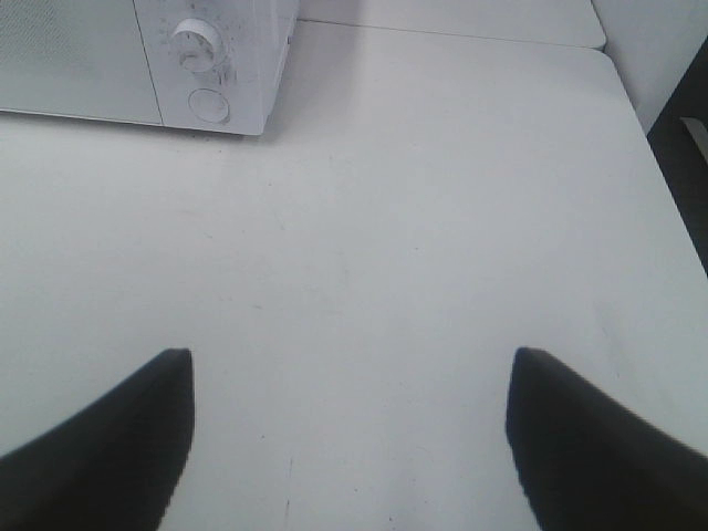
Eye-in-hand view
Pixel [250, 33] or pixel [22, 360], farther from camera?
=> Pixel [250, 33] is farther.
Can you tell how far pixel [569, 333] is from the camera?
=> Roughly 42.2 cm from the viewpoint.
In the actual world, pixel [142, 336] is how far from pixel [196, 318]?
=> I'd say 3.9 cm.
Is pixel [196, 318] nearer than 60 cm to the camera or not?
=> yes
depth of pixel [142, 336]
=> 39.7 cm, roughly.
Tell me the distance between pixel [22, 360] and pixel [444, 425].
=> Somewhere around 28.9 cm.
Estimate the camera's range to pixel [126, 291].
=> 42.0 cm or so.
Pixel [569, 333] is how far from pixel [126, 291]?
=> Roughly 33.7 cm in a straight line.
